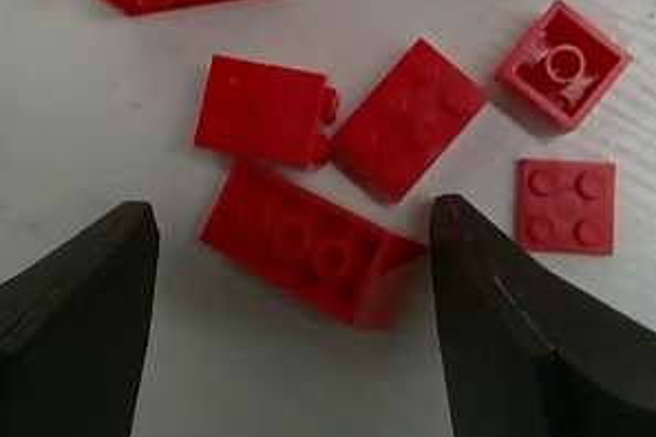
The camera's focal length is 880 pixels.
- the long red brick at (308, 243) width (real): 16 mm
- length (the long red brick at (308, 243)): 36 mm
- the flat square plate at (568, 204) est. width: 17 mm
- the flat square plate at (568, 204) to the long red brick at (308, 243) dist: 45 mm
